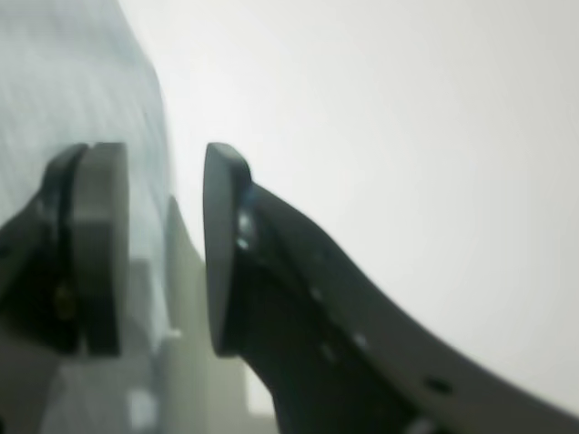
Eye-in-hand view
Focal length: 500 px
Depth of pixel (160, 110) from the viewer?
[a] 8.7 cm [b] 16.8 cm
Answer:
b
Is it pixel (227, 28) or pixel (373, 339) that's farther from the camera?
[a] pixel (227, 28) [b] pixel (373, 339)
Answer:
a
the depth at pixel (512, 16)?
[a] 10.4 cm [b] 21.6 cm [c] 15.0 cm [d] 31.1 cm
Answer:
b
Now determine: pixel (126, 105) or pixel (73, 199), which is farther from the camera?
[a] pixel (126, 105) [b] pixel (73, 199)
Answer:
a
What depth would a depth sensor at the camera report for pixel (563, 268)?
[a] 22.2 cm [b] 7.3 cm [c] 12.8 cm
Answer:
a
